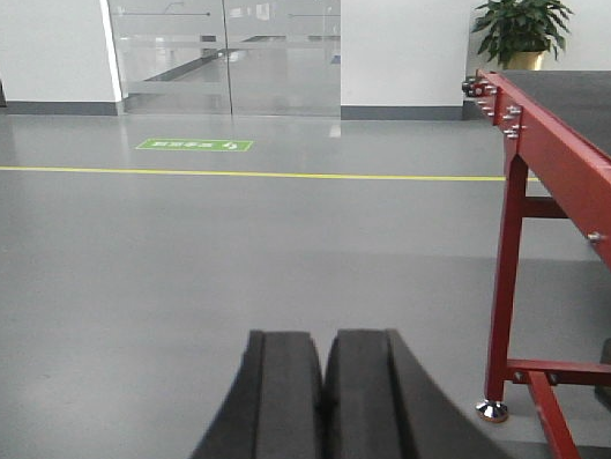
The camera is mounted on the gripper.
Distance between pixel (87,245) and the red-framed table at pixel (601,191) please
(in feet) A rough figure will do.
7
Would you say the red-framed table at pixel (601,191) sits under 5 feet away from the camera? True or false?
true
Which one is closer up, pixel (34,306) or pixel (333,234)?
pixel (34,306)
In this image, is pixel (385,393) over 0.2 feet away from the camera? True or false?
true
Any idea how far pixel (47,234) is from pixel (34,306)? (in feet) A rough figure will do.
2
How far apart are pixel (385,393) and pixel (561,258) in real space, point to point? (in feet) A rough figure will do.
7
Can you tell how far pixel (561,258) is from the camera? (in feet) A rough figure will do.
7
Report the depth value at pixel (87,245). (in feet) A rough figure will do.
8
